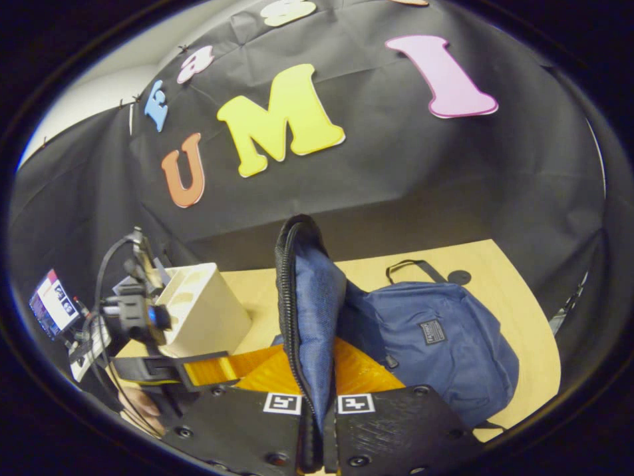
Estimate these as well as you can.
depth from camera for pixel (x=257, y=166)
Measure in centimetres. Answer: It's about 66.0 cm away.
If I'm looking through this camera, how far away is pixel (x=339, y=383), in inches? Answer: Maybe 3.0 in.
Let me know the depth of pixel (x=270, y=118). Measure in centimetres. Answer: Looks like 57.7 cm.
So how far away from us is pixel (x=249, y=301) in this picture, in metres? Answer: Its depth is about 0.599 m.
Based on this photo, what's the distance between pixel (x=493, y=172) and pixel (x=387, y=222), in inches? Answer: 13.5 in or so.
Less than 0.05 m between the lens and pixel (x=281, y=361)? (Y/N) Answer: N
